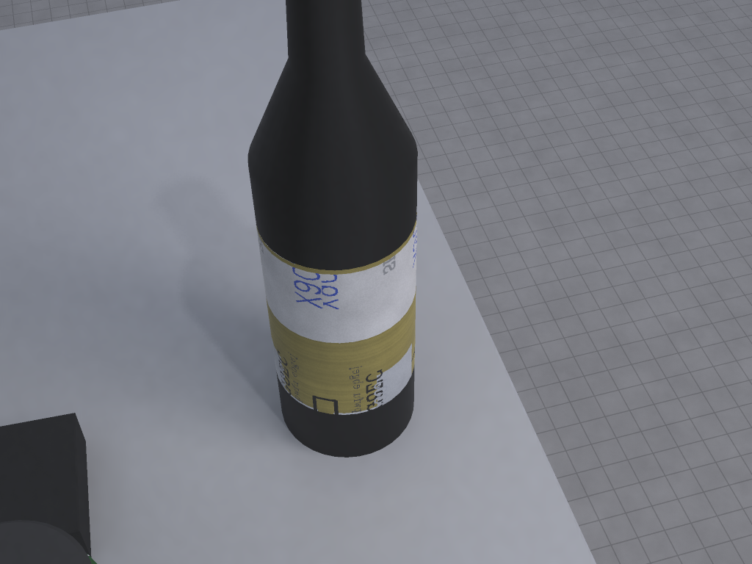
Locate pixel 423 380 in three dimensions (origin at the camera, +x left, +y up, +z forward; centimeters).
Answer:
(-2.8, -5.7, 63.2)

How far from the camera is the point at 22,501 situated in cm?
54.9

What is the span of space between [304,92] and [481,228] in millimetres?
1287

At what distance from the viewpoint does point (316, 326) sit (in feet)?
1.698

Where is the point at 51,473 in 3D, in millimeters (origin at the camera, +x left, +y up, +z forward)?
(167, -98, 560)

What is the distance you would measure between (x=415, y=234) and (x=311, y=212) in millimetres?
69

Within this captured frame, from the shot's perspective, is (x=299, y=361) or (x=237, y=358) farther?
(x=237, y=358)

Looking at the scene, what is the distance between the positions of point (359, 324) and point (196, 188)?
0.272 m

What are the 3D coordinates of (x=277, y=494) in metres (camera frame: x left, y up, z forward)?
(0.053, -0.114, 0.582)

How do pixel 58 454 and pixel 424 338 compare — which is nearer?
pixel 58 454

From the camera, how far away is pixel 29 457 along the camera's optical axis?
56.6 cm

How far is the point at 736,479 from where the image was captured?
54.96 inches

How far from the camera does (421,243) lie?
70.8cm

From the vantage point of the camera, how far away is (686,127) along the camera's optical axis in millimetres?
1873

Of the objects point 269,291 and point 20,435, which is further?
point 20,435

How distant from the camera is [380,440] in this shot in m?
0.594

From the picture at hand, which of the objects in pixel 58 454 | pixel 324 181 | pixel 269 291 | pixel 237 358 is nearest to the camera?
pixel 324 181

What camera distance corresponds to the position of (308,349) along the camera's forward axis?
1.751 ft

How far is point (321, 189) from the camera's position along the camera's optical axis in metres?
0.456

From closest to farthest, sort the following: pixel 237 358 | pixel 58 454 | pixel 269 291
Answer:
pixel 269 291 → pixel 58 454 → pixel 237 358

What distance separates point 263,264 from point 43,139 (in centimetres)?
34.0

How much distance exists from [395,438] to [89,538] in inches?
6.71

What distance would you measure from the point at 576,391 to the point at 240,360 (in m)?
0.929
